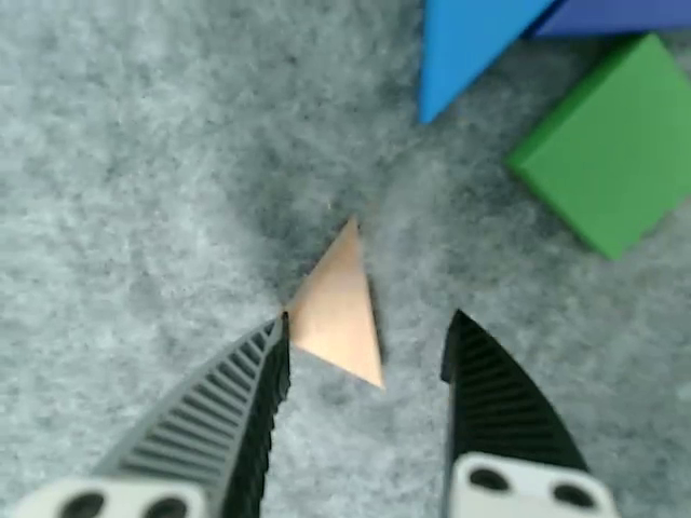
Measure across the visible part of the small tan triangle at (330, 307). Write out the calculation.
Physical size: about 2.1 cm
Endpoints: (288, 315), (370, 301)
Size in the image = sqrt((370 - 288)^2 + (315 - 301)^2) = 83 px
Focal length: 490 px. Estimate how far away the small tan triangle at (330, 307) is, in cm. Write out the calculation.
Depth = focal length * physical size / size in the image = 490 * 2.1 / 83 = 12.4 cm
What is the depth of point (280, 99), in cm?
10.4
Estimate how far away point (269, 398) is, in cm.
10.3
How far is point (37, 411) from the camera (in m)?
0.14
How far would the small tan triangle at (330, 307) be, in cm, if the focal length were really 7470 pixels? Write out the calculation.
Depth = focal length * physical size / size in the image = 7470 * 2.1 / 83 = 189.0 cm
